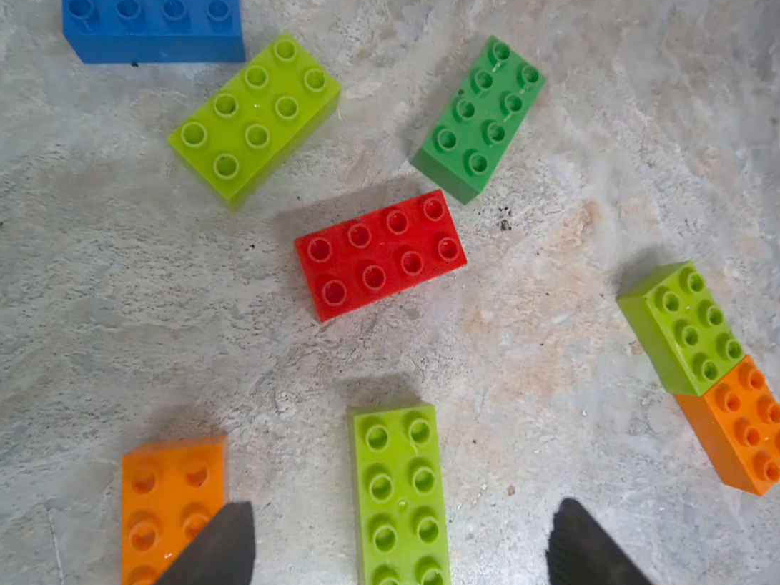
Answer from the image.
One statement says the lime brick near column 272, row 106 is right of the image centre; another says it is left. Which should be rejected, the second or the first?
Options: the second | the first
the first
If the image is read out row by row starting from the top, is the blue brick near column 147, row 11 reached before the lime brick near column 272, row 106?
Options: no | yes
yes
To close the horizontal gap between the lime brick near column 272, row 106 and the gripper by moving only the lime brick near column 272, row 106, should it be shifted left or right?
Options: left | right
right
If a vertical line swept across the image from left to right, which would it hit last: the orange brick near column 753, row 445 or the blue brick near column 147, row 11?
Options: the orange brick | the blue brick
the orange brick
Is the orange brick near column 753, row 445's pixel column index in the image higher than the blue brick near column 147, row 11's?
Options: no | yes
yes
